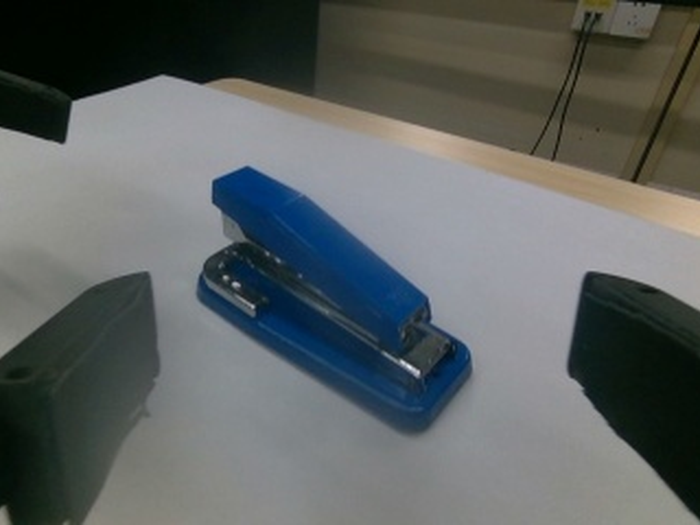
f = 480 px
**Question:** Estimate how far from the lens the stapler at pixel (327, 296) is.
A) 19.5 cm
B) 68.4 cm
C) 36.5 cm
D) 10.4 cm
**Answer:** A)

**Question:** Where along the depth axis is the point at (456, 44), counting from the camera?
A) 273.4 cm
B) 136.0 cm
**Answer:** B)

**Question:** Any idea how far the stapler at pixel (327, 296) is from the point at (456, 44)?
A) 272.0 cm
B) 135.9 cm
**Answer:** B)

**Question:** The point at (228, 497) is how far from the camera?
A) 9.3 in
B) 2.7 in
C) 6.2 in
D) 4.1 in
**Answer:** C)

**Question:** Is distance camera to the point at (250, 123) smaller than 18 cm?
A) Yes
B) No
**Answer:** B)

